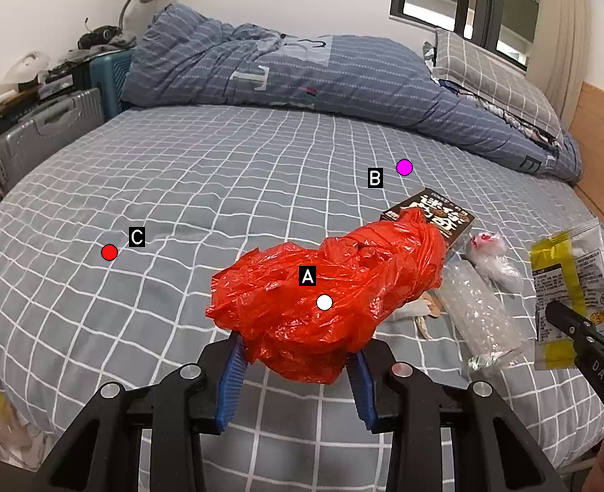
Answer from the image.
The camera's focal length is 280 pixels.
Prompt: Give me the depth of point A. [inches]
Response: 3.6 in

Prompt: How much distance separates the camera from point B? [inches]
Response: 22.8 in

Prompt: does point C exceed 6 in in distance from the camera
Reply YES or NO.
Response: YES

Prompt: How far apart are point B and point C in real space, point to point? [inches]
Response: 23.0 in

